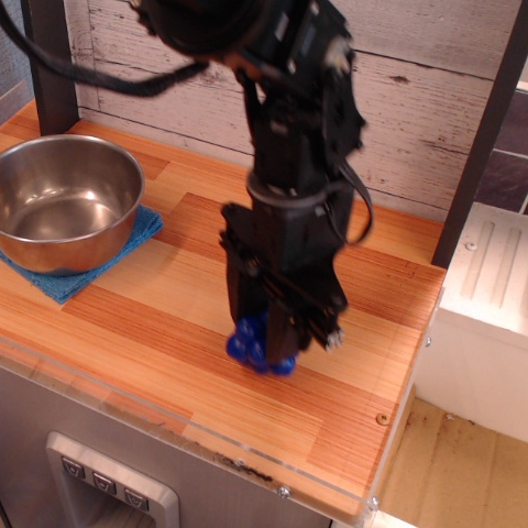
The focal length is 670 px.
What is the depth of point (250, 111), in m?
0.315
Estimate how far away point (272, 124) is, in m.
0.304
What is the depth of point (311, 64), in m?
0.267
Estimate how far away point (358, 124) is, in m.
0.316
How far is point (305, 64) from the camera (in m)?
0.263
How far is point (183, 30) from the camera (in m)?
0.221
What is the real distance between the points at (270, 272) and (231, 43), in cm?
17.2
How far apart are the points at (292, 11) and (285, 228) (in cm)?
10.8
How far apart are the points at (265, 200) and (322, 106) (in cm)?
5.5
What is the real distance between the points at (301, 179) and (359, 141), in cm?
3.9
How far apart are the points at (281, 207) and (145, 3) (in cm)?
11.6
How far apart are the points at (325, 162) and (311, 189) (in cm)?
1.7
